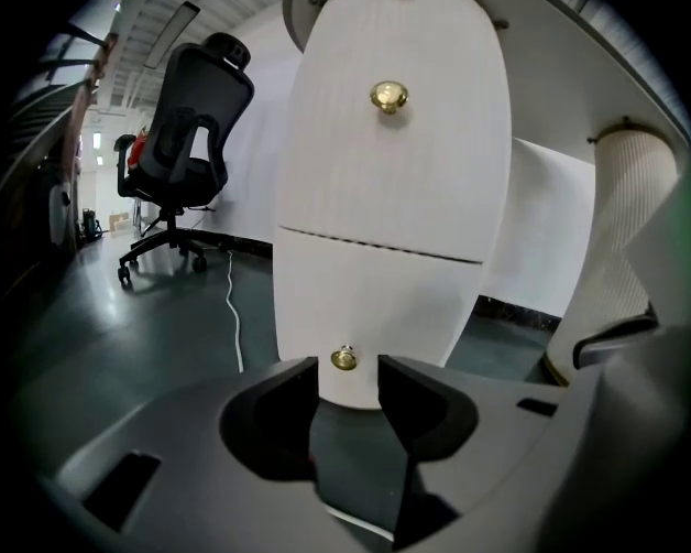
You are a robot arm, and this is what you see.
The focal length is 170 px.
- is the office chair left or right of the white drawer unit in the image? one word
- left
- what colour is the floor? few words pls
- dark grey-green
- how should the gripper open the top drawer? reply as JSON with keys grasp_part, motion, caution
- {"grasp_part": "the round knob on the drawer front", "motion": "close the jaws around the knob and pull straight out", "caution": "the knob is smooth and rounded, so grip firmly to avoid slipping"}
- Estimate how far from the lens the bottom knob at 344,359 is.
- 6.1 inches
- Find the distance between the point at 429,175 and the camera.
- 4.1 inches
